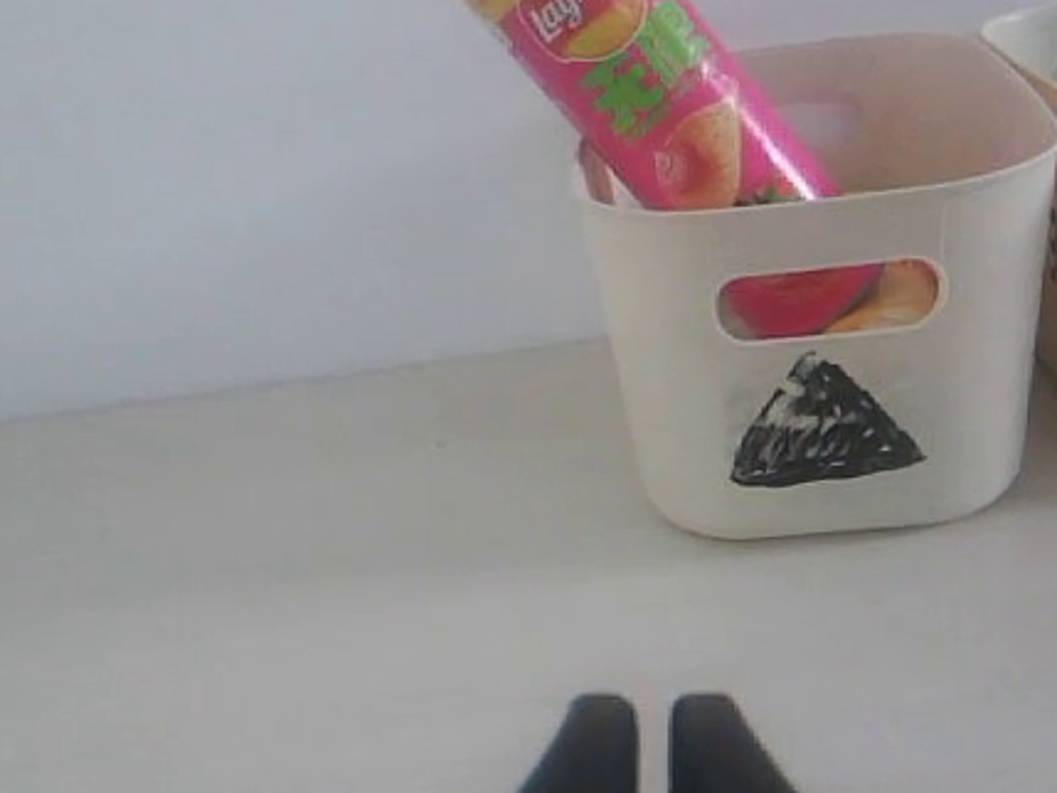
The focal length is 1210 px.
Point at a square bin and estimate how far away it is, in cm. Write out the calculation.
Position in the image: (883, 429)
Edge pixels: (605, 306), (1040, 268)
Size in the image = sqrt((1040 - 605)**2 + (306 - 268)**2) = 437 px
Actual size ~ 15.5 cm
Distance from the camera = focal length * actual size / size in the image = 1210 * 15.5 / 437 = 42.9 cm
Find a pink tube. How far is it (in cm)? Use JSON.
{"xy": [614, 43], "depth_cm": 45.2}
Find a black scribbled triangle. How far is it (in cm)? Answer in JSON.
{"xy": [824, 429], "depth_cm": 44.5}
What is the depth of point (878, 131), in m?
0.614
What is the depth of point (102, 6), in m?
0.575
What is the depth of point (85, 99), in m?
0.596
